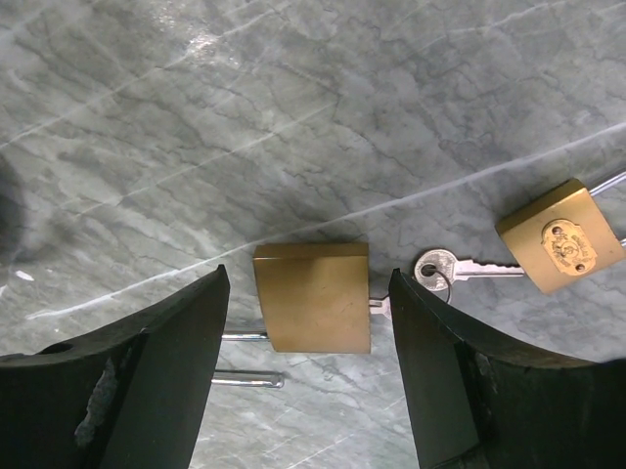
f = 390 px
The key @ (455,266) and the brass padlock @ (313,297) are 0.060 metres apart.
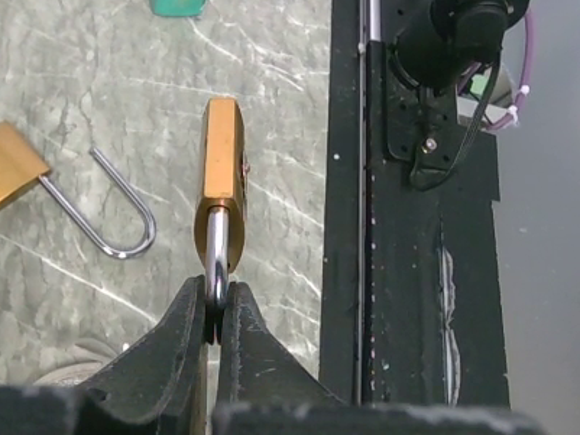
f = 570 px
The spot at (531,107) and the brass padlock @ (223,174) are 0.502 metres apart.
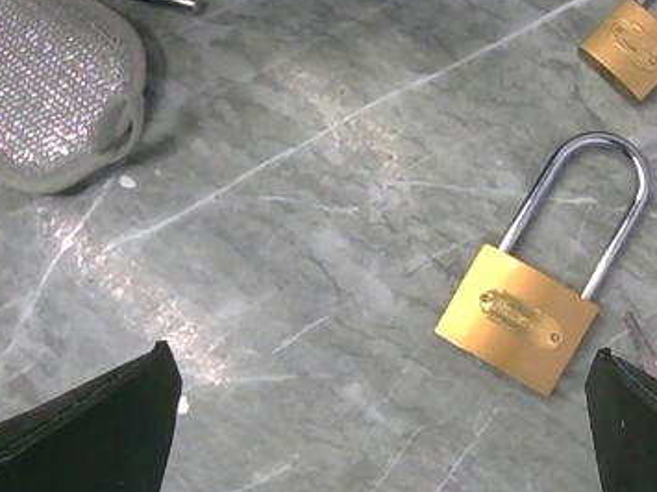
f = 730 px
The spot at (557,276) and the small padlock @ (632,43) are 0.105 metres apart.
